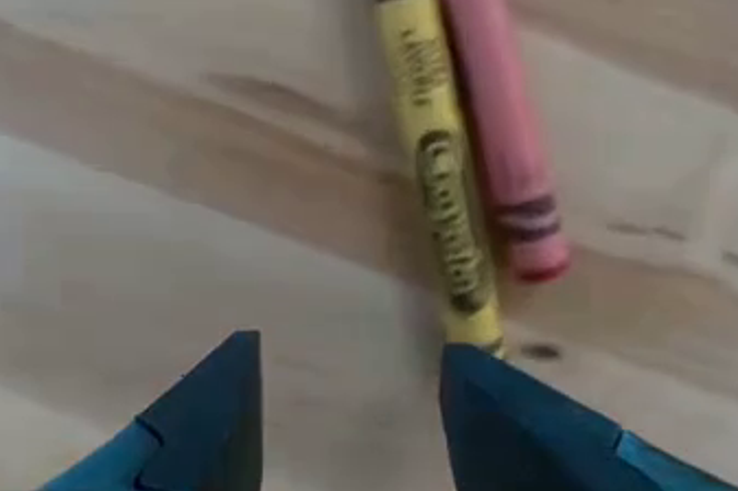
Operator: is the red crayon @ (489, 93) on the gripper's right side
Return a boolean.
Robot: true
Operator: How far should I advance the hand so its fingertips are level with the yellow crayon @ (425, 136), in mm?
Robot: 12 millimetres from the fingertips.
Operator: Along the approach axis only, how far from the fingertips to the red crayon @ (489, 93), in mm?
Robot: That'd be 13 millimetres.
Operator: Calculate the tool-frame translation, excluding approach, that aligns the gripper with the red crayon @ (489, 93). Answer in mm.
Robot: The gripper should go 18 millimetres to the right and 40 millimetres up.
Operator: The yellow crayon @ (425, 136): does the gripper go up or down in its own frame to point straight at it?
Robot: Go up.
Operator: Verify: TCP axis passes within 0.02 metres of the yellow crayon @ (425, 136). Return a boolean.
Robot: false
